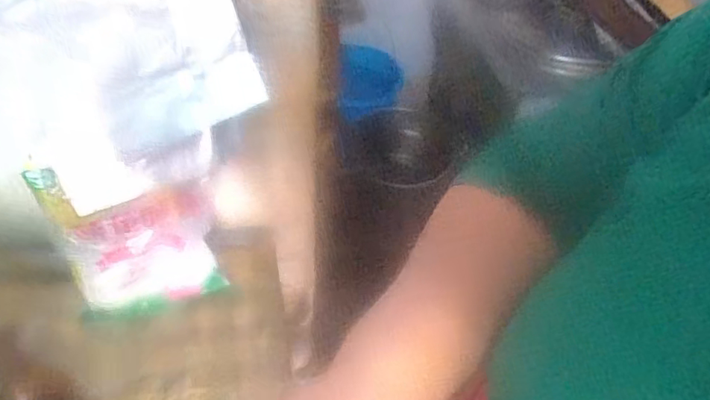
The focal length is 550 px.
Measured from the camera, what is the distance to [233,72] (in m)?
0.58

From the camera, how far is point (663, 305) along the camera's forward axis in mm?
227

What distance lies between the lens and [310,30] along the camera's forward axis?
0.66 metres

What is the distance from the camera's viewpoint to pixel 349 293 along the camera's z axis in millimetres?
1054

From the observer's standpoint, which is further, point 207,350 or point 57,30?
point 207,350

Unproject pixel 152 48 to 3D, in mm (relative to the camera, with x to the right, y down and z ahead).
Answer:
(-189, -142, 517)

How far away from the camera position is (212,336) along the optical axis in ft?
2.33

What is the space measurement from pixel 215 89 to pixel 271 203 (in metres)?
0.30

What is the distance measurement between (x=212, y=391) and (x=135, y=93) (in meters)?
0.37

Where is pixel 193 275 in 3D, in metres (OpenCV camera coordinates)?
(-0.214, 0.100, 0.733)

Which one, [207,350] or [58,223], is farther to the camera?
[207,350]

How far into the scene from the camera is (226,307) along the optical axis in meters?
0.75

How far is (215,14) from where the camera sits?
546 millimetres

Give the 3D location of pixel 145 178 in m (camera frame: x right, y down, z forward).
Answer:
(-0.226, -0.023, 0.596)

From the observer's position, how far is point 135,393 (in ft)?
2.14

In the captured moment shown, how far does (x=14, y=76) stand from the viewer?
23.55 inches

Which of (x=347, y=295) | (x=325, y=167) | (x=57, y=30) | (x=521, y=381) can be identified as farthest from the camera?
(x=347, y=295)

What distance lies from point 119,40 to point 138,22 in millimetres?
24

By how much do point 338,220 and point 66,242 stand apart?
436mm

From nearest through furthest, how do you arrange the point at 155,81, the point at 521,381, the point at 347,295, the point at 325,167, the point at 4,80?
the point at 521,381, the point at 155,81, the point at 4,80, the point at 325,167, the point at 347,295

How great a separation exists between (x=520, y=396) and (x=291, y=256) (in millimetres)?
719

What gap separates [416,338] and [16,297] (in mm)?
592

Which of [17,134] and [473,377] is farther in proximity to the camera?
[17,134]
